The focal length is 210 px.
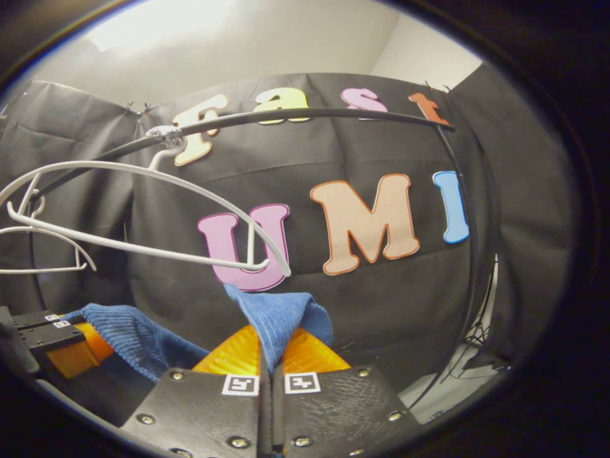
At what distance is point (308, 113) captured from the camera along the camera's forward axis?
0.801ft

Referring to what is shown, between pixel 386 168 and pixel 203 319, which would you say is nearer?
pixel 203 319

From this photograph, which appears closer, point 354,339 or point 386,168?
point 354,339

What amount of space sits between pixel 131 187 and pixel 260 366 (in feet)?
2.846

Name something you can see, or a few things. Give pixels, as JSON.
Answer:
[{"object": "garment", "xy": [277, 317]}, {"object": "white hanger", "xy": [134, 213]}]

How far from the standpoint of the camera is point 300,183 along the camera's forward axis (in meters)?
0.616

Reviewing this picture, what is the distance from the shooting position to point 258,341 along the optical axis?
10.0cm

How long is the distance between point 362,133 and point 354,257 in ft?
1.657

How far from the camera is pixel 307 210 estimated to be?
0.607m

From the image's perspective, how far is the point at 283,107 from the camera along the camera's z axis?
67.6 cm

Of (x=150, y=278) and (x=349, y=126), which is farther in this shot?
(x=349, y=126)

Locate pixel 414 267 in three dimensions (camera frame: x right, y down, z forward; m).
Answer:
(0.379, 0.141, 0.609)

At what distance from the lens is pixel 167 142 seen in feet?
0.670

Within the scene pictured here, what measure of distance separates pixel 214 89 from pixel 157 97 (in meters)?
0.439

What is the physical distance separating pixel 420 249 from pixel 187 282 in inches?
31.28

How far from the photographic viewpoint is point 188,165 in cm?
63.8

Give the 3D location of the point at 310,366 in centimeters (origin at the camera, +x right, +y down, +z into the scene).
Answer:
(0.6, 7.7, 7.9)

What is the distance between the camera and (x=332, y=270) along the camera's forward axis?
594 millimetres
